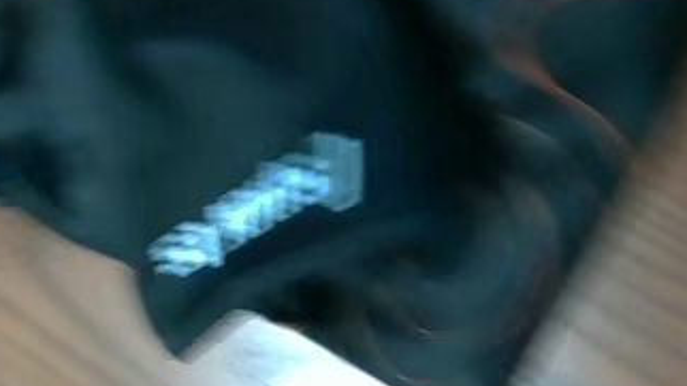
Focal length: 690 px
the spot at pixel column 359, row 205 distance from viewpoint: 16 centimeters
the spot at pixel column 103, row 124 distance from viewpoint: 17 centimeters
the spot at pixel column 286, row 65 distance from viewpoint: 15 centimeters
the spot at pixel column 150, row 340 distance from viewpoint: 24 centimeters
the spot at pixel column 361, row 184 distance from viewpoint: 16 centimeters
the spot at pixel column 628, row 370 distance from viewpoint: 18 centimeters
